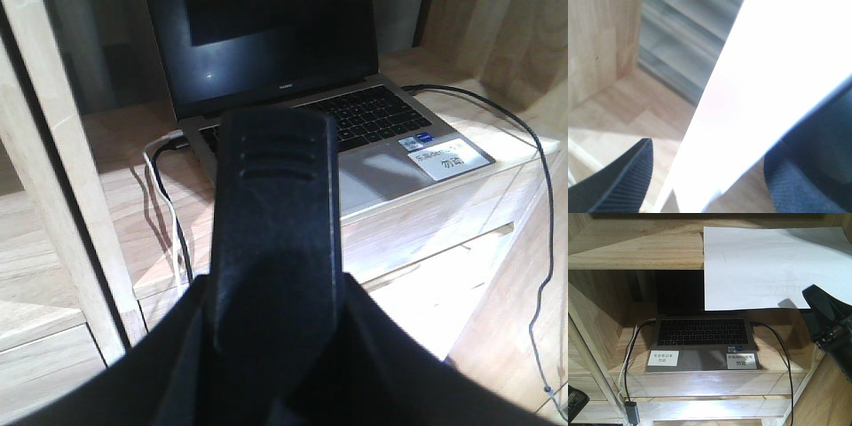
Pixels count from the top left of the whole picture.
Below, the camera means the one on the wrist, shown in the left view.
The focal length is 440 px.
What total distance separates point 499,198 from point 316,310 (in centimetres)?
57.5

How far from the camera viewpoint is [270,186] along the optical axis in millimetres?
105

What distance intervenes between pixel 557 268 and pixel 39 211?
0.74m

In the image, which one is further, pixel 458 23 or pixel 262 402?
pixel 458 23

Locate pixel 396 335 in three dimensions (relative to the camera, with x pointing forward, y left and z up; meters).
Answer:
(0.087, -0.024, -0.028)

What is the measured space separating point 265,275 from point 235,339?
0.58 inches

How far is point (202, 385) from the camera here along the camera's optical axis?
0.09 meters

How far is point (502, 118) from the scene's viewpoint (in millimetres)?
592

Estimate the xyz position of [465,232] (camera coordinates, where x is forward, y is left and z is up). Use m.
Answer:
(0.613, -0.268, -0.053)

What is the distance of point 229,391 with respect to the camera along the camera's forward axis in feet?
0.30

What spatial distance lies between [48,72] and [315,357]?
22.3cm

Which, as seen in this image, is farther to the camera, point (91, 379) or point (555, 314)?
point (555, 314)

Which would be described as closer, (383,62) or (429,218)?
(429,218)

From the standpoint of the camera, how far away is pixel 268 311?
0.10 m

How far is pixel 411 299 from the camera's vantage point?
2.192 feet

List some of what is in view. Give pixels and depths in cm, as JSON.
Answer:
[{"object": "stapler", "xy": [276, 204], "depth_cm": 10.3}]

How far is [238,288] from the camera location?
97mm

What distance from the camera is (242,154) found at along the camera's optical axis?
0.11m
